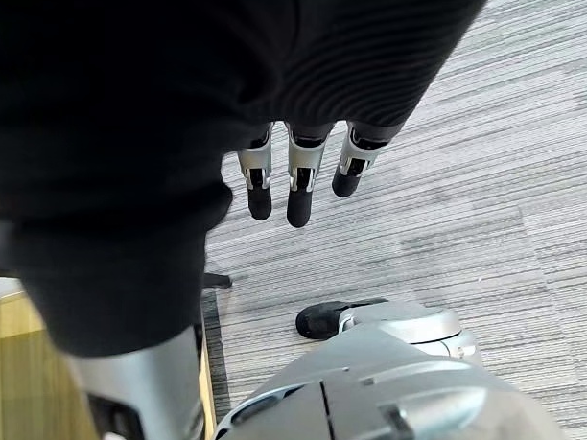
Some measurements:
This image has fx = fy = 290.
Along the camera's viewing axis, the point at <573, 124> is 50.5 cm out.
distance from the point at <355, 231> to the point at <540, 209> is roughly 29.8 cm
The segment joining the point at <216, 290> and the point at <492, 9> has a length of 77.0 cm.
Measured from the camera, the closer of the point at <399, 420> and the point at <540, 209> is the point at <399, 420>.
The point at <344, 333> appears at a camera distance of 22.4 cm.
